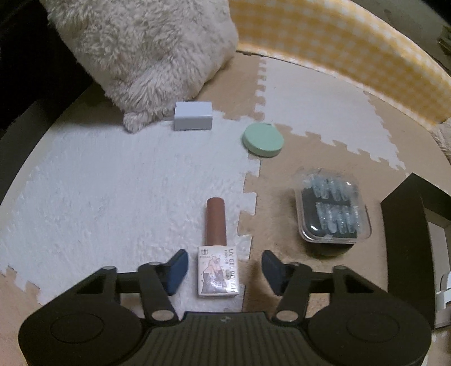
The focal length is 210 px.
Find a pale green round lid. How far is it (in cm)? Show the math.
Location: (262, 139)
Opposite edges: (244, 130), (281, 148)
Span in the image = √((281 − 244)² + (148 − 130)²) = 41 px
Real span ≈ 4.9 cm
Distance from the camera = focal length × real span / span in the image = 210 × 4.9 / 41 = 25.1 cm
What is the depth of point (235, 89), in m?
0.313
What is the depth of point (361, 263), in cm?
18.5
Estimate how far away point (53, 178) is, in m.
0.197
